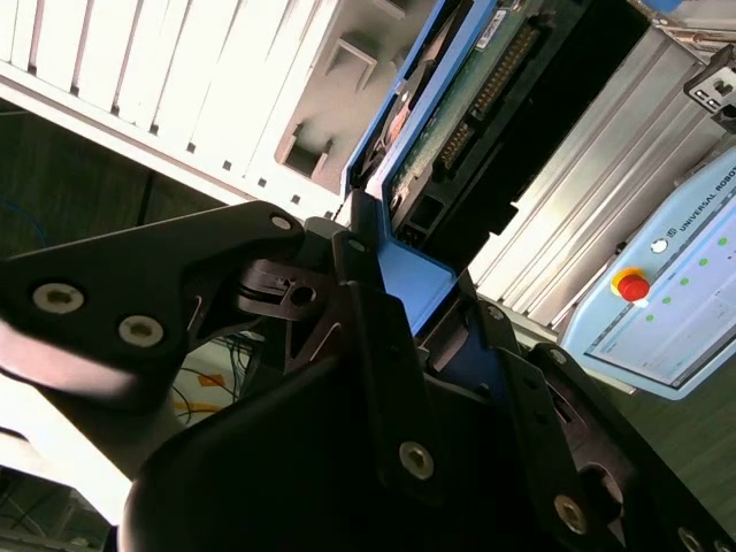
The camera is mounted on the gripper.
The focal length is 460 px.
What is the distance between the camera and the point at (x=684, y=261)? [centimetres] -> Approximately 49.3 cm
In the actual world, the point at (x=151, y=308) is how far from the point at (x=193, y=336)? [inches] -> Approximately 0.9 in
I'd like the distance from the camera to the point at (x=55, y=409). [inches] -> Approximately 2.5 in
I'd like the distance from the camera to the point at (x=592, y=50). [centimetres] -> Approximately 10.6 cm
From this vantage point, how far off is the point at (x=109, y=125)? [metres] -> Approximately 0.460 m
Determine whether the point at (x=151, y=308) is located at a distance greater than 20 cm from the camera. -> No
